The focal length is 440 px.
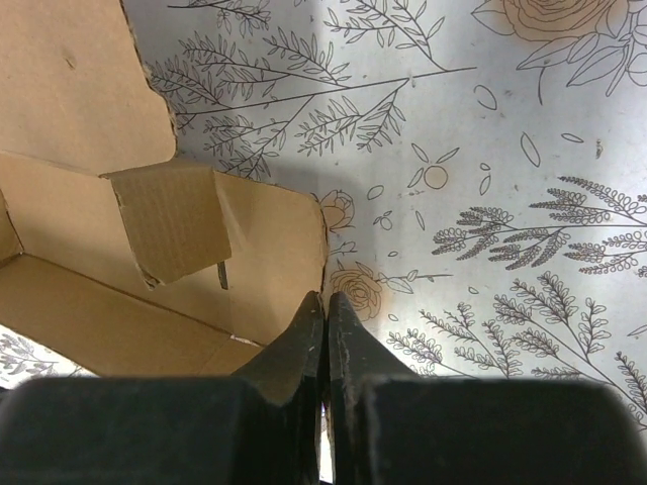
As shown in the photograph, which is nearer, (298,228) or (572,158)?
(572,158)

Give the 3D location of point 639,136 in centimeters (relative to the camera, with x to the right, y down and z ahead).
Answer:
(10.4, -3.5, 14.1)

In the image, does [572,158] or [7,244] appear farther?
[7,244]

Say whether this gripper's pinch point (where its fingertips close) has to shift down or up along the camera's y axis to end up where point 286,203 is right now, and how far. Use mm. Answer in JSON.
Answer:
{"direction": "up", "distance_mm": 35}

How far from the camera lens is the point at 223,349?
0.218m

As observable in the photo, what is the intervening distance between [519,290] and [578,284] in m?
0.021

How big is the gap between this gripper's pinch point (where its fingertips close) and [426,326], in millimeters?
62

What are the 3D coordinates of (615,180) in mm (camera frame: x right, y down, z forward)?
(100, -21, 147)

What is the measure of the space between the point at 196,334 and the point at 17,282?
0.131 metres

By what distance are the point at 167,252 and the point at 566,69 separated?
153 millimetres

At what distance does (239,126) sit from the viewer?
201 mm

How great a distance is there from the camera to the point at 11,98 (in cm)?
13.5

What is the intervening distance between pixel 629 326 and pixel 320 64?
0.155m

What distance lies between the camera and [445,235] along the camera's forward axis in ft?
0.577

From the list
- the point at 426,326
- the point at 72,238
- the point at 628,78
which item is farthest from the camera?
the point at 72,238

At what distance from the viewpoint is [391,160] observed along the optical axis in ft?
0.580

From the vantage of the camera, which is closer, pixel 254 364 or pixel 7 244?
pixel 254 364

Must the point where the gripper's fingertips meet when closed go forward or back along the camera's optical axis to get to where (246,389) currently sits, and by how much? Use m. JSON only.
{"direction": "back", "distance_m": 0.115}

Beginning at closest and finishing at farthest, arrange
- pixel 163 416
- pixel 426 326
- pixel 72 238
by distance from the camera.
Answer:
pixel 163 416, pixel 426 326, pixel 72 238

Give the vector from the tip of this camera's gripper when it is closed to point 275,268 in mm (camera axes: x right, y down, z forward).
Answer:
(-22, -9, 44)

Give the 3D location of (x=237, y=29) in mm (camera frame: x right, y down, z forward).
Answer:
(-37, -91, 188)

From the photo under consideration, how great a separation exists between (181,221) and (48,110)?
0.055 m

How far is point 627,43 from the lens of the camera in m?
0.136

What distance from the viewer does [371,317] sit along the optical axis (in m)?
0.200

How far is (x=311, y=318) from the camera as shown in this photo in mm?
113

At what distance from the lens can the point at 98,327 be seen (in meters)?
0.233

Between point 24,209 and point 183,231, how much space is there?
6.52 inches
